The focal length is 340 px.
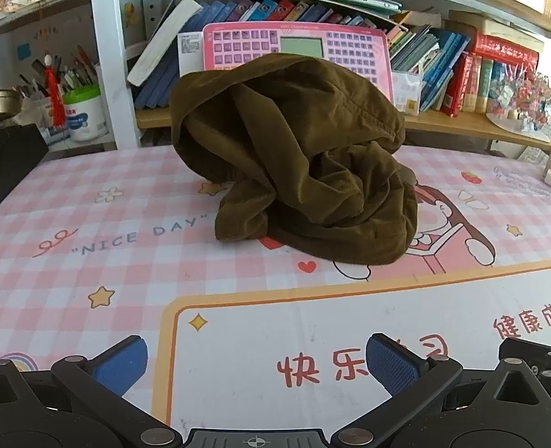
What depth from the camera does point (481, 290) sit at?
28.6 cm

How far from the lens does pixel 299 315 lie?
264 mm

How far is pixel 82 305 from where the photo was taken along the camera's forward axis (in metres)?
0.261

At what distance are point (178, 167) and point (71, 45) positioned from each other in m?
0.549

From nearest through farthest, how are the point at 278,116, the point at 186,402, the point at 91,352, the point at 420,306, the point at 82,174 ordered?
the point at 186,402 < the point at 91,352 < the point at 420,306 < the point at 278,116 < the point at 82,174

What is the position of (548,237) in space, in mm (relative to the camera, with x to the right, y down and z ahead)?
(389, 7, 366)

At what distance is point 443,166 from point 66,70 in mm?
785

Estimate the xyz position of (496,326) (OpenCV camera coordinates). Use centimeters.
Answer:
(20.3, 8.7, 24.9)

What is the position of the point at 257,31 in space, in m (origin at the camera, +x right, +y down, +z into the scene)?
(-0.025, -0.313, 0.485)

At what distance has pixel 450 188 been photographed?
450 mm

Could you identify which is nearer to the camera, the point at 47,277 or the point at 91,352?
the point at 91,352

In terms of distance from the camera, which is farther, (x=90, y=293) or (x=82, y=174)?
(x=82, y=174)

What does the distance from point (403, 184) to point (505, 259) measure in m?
0.154

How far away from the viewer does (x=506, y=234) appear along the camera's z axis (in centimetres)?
36.3

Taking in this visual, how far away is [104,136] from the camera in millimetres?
586

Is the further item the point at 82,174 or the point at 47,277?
the point at 82,174

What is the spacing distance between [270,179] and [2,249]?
1.123 ft

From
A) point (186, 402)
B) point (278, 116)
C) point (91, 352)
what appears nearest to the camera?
point (186, 402)

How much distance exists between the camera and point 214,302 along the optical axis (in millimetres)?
272

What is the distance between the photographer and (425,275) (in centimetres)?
30.3

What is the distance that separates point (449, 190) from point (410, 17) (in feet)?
1.242

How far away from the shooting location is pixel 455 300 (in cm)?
27.6

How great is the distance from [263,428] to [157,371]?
87mm
